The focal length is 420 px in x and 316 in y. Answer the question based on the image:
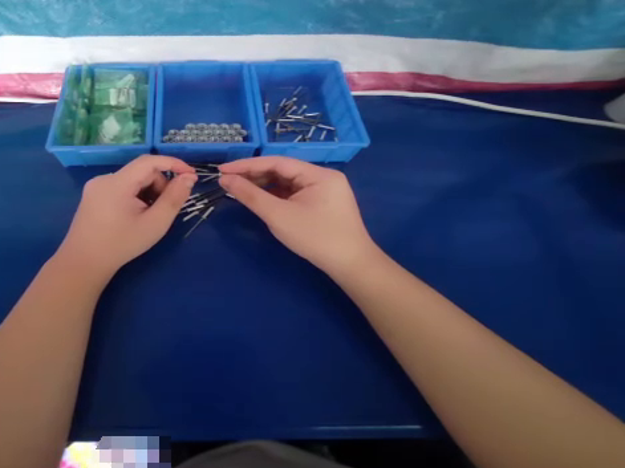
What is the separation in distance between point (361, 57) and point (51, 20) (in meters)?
0.328

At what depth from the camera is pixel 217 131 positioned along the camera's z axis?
1.261 feet

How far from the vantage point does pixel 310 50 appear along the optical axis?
41.8 centimetres

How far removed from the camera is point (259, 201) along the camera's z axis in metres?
0.315

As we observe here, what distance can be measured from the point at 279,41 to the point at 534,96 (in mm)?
322

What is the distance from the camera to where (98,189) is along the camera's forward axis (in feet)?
0.927

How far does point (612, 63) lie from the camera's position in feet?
1.677

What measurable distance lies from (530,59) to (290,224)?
370 millimetres

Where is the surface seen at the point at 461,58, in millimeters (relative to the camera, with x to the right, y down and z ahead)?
(156, -245, 464)

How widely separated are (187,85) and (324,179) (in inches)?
9.15

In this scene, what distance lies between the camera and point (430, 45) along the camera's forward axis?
446mm

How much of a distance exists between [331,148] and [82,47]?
28.4 cm

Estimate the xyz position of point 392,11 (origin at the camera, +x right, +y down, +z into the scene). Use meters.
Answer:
(0.080, -0.274, 0.382)

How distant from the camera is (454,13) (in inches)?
15.58

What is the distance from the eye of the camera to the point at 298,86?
45.4cm

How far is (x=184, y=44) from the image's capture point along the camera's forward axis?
0.366 meters

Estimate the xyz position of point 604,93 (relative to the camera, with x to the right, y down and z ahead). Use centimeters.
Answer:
(31.6, -21.5, 55.5)

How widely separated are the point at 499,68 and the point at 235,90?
0.920ft
